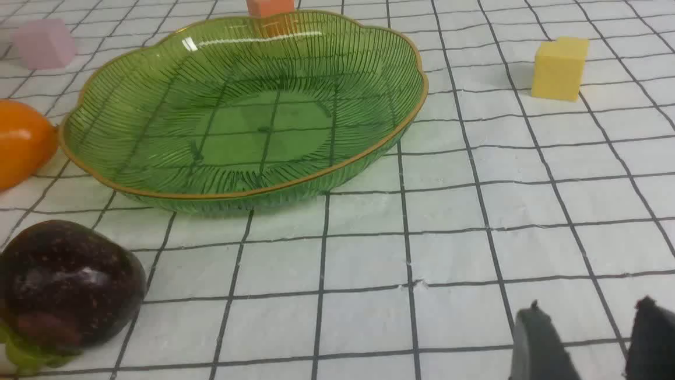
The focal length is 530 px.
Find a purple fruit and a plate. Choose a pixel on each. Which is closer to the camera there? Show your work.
Purple fruit: pixel (67, 286), depth ≈ 23.2 cm
Plate: pixel (244, 110), depth ≈ 42.1 cm
Compare the depths: 23.2 < 42.1
Closer: purple fruit
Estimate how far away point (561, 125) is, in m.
0.379
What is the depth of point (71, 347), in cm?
24.1
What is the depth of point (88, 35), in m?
0.557
